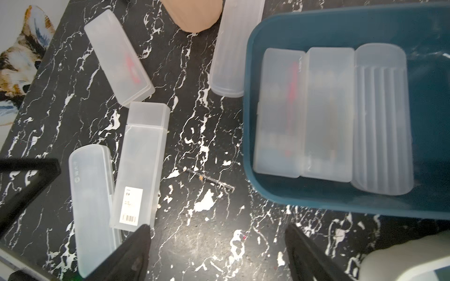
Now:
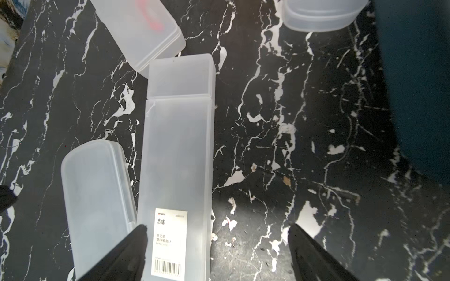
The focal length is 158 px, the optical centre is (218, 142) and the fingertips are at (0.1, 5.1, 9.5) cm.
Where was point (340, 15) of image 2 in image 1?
[235, 93]
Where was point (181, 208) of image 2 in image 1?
[139, 187]
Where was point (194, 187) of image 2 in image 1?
[149, 178]
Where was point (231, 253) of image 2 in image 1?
[167, 215]
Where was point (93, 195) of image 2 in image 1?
[88, 178]
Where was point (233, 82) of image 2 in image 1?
[179, 118]
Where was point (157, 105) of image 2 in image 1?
[132, 128]
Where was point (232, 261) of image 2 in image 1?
[167, 220]
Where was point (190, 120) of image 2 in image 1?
[150, 140]
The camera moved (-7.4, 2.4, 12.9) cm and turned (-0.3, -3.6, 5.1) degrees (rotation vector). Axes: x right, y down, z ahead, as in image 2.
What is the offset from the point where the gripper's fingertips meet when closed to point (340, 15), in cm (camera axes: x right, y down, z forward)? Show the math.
Same point in image 1: (235, 93)
Lens distortion: small
Without the rotation = (235, 93) rotated by (0.3, 3.6, -5.1) degrees = (241, 90)
Disparity in x = 241 − 340 = -99 px
Pixels from centre = 241 − 218 = 23 px
Depth = (focal length × move right − pixels from centre × move ahead) / disparity = (158 × (-7.4) − 23 × 12.9) / (-99) = (-1169.2 − 296.7) / (-99) = -1465.9 / (-99) = 14.8 cm
Right of the camera ≈ 11.5 cm
Down from the camera ≈ -11.1 cm
Offset = (right, down, depth) − fingertips = (11.5, -11.1, 14.8) − (0.1, 5.1, 9.5) = (11.4, -16.2, 5.3) cm
Between the fingers? no
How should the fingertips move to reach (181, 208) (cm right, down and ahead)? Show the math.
Same point in image 1: (139, 187)
Lens distortion: small
Without the rotation = (139, 187) rotated by (0.3, 3.6, -5.1) degrees = (155, 191)
Disparity in x = 155 − 181 = -26 px
Pixels from centre = 155 − 218 = -63 px
Depth = (focal length × move right − pixels from centre × move ahead) / disparity = (158 × (-7.4) − (-63) × 12.9) / (-26) = (-1169.2 − (-812.7)) / (-26) = -356.5 / (-26) = 13.7 cm
Right of the camera ≈ -3.2 cm
Down from the camera ≈ 5.4 cm
Offset = (right, down, depth) − fingertips = (-3.2, 5.4, 13.7) − (0.1, 5.1, 9.5) = (-3.3, 0.3, 4.2) cm
Between the fingers? no
